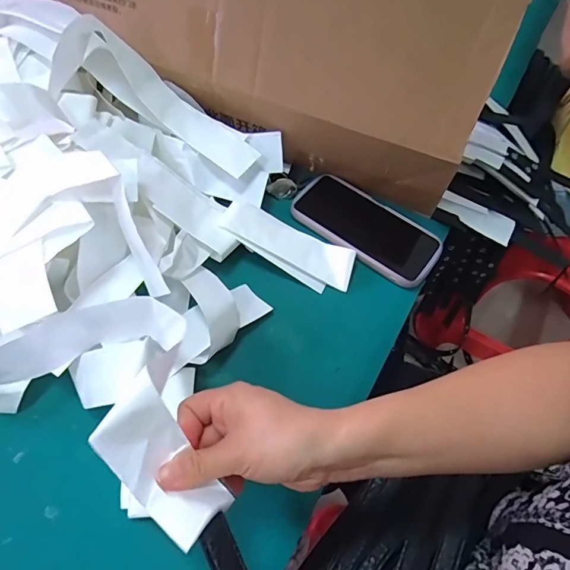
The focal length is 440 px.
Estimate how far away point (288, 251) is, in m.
0.453
